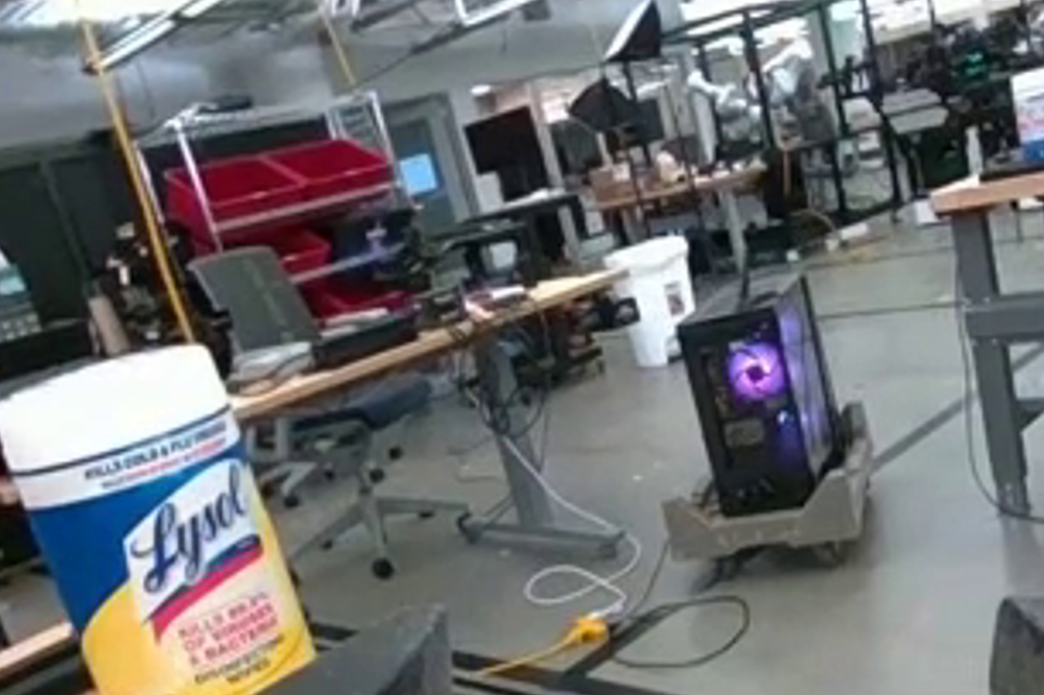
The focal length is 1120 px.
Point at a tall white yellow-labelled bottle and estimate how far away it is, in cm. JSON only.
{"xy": [121, 443], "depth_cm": 50.3}
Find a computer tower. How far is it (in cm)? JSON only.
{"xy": [754, 357], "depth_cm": 250.7}
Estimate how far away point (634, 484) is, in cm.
343.4
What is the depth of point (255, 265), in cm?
347.9
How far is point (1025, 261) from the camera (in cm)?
270.8
